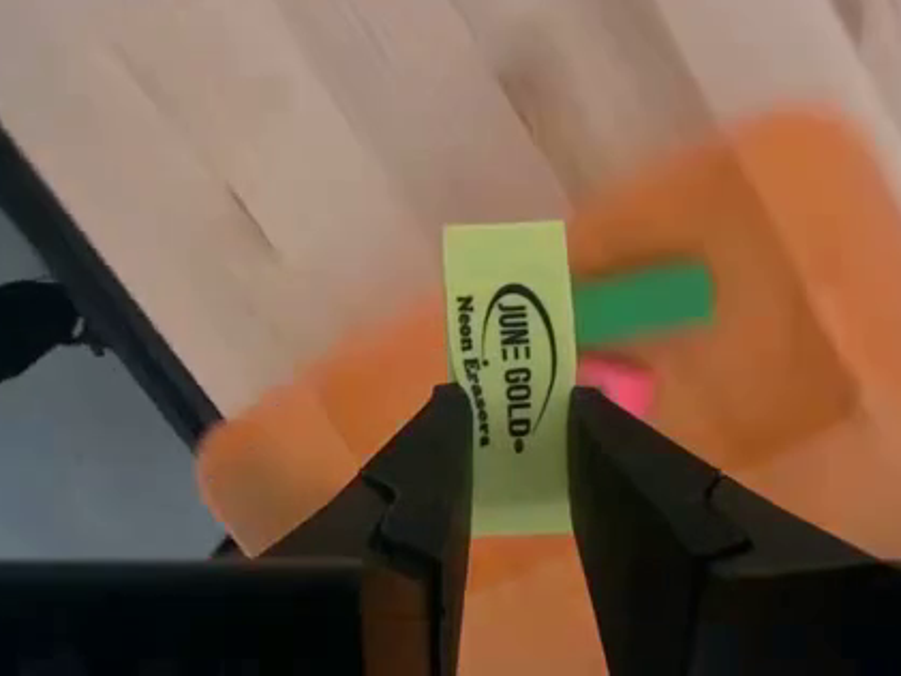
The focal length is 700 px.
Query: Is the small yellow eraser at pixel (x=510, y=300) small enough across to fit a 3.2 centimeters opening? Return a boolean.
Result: true
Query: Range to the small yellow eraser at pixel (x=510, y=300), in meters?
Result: about 0.105 meters
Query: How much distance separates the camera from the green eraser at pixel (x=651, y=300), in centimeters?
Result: about 21.6 centimeters
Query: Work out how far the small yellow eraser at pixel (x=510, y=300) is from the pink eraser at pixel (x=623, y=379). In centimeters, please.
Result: about 12.7 centimeters
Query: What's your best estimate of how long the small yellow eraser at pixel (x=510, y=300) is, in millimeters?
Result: about 46 millimeters
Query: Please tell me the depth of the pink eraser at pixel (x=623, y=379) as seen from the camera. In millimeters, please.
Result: about 221 millimeters
